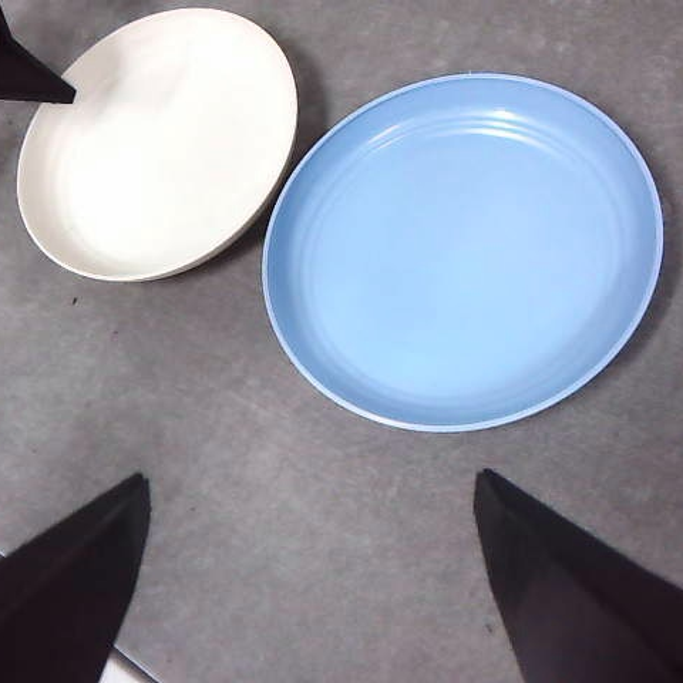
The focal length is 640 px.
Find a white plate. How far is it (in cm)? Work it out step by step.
Pixel: (151, 143)
Edges: (48, 257), (270, 36)
Size in pixels = sqrt((270 - 48)^2 + (257 - 36)^2) = 313 px
Physical size: about 19.8 cm
Depth = focal length * physical size / size in pixels = 640 * 19.8 / 313 = 40.5 cm
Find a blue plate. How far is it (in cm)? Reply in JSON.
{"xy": [464, 249], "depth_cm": 34.4}
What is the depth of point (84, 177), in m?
0.45
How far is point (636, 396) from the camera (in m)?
0.30
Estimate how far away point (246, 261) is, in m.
0.39
